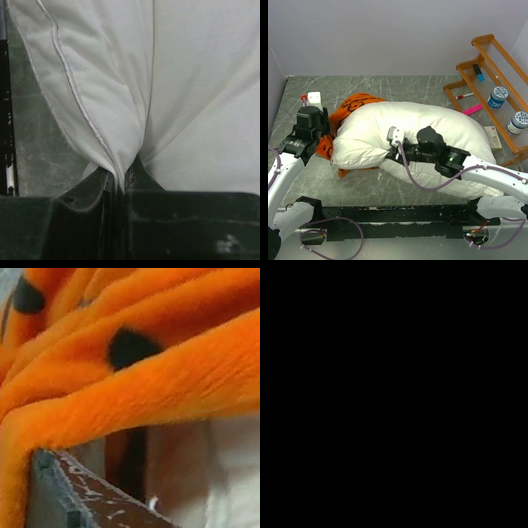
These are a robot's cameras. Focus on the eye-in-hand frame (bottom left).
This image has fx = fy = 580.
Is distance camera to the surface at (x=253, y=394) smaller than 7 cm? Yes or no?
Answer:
No
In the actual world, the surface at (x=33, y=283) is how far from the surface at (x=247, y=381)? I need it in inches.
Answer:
I'd say 4.6 in.
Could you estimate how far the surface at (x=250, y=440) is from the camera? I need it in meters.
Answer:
Estimated at 0.172 m.
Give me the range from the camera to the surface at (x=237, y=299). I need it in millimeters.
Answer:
Somewhere near 155 mm.
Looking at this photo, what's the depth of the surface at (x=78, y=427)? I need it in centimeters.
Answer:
Close to 13.0 cm.
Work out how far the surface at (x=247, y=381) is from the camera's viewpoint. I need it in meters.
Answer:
The camera is 0.132 m from the surface at (x=247, y=381).
